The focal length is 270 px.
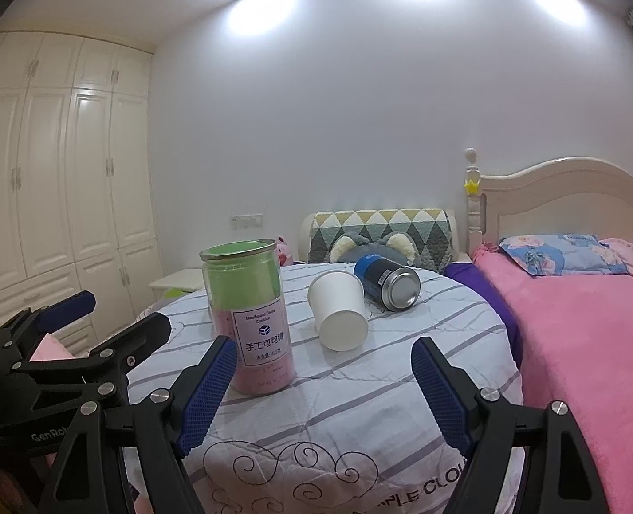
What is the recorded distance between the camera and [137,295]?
5.801 ft

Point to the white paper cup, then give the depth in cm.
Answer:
(338, 311), 26.6 cm

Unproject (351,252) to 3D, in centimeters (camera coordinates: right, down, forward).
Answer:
(14.2, -2.0, 112.3)

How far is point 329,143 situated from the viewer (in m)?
1.357

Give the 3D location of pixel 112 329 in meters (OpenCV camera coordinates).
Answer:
(-1.478, 0.501, 1.516)

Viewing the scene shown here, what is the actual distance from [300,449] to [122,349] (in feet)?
0.431

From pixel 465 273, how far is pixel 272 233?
1.089m

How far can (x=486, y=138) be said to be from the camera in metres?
1.073

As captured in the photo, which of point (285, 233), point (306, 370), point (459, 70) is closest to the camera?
point (306, 370)

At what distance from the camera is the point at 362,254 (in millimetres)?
1085

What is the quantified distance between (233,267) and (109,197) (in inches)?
79.49

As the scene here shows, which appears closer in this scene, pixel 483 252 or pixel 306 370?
pixel 306 370

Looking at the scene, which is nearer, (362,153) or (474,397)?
(474,397)

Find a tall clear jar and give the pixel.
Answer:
(247,315)

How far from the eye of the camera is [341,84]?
125.1 cm

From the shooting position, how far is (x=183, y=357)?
277 mm

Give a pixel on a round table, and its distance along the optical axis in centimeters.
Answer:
[372,413], 17.9 centimeters

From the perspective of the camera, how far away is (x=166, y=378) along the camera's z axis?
0.763 feet

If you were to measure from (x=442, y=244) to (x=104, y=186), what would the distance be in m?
2.154

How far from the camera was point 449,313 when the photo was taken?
32.9cm
